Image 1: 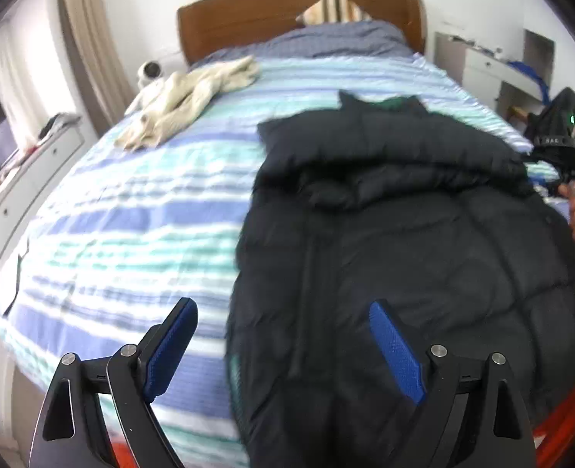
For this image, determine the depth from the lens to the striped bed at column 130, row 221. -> About 29.9 cm.
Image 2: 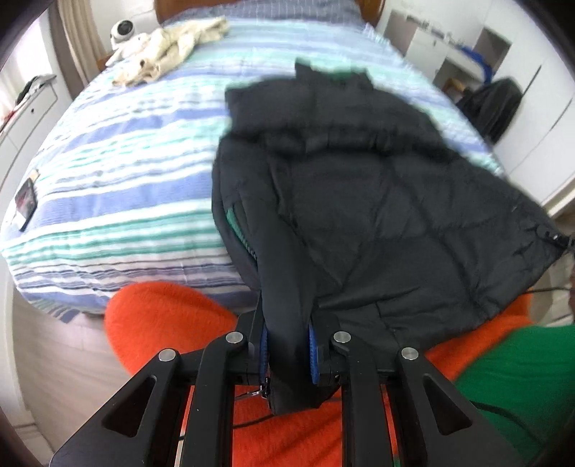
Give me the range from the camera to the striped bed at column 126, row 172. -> About 30.8 cm.
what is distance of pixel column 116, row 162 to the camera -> About 31.5 cm.
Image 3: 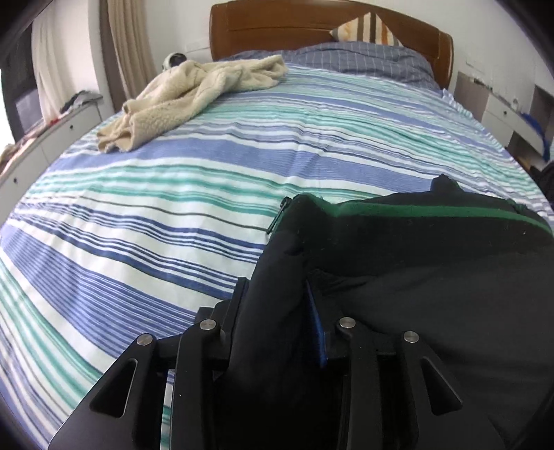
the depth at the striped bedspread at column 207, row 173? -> About 21.5 cm.
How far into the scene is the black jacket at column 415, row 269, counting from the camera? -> About 12.4 cm.
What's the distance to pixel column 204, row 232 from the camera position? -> About 16.5 cm.
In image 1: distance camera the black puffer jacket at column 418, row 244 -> About 19.6 cm.
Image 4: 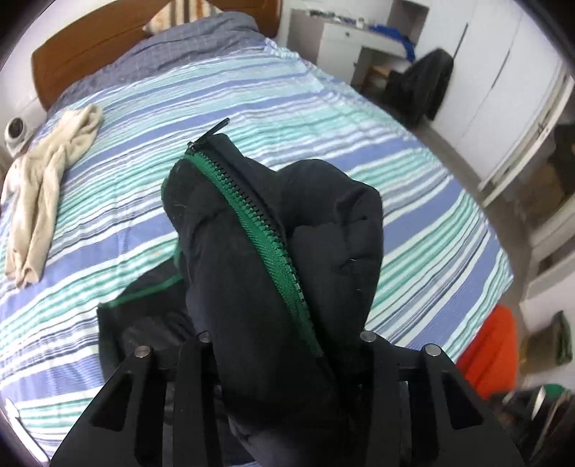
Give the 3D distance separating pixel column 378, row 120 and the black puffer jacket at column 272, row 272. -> About 75.4 cm.
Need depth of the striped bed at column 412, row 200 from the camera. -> About 48.7 cm.
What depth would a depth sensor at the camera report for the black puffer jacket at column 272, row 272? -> About 9.7 cm.
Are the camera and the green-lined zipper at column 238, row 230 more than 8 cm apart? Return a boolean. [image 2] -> True
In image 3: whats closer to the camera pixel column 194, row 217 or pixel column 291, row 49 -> Pixel column 194, row 217.
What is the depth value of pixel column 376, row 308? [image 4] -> About 34.8 cm.
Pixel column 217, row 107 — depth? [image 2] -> About 39.0 cm.
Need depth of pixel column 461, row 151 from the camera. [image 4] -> About 149.8 cm.
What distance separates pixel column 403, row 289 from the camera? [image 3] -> About 11.7 cm.
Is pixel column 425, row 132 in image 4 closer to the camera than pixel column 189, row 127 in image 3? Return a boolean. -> False
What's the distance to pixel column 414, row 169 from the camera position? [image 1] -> About 24.1 cm.
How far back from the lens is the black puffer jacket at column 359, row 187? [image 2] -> About 23.9 cm.
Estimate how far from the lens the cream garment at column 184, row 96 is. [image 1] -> About 57.3 cm.
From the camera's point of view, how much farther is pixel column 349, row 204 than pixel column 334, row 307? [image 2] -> About 6.0 cm.
